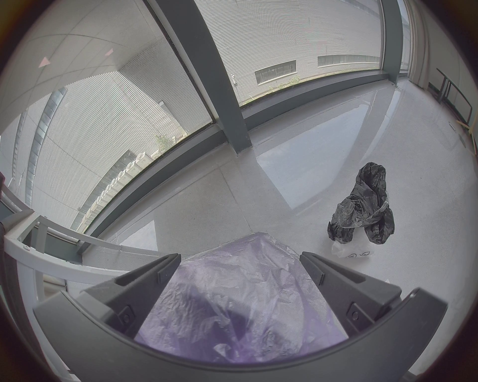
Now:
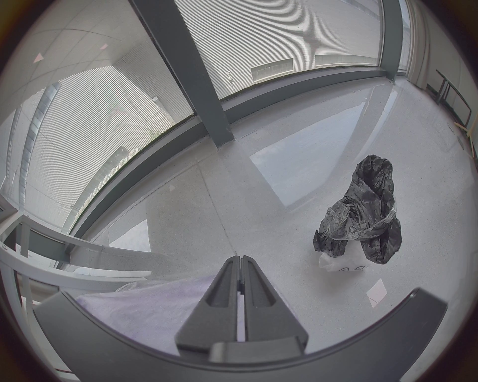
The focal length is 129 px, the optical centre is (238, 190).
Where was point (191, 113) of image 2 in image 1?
[209, 120]
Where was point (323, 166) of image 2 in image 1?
[331, 169]
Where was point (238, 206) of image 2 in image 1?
[260, 204]
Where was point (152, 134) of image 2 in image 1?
[173, 139]
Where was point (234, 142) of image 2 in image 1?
[252, 148]
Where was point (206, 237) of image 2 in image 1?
[232, 233]
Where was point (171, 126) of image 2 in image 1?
[191, 132]
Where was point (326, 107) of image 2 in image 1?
[333, 114]
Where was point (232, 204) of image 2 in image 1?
[255, 203]
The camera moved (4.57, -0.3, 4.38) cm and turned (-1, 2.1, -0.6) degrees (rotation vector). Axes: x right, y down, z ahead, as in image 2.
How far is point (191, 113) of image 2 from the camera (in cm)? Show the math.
Same point in image 1: (209, 120)
Lens distortion: too large to triangulate
Depth by eye ≈ 40.6 cm
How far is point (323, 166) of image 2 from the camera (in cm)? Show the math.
Same point in image 1: (331, 169)
Lens distortion: too large to triangulate
Depth by eye ≈ 27.7 cm
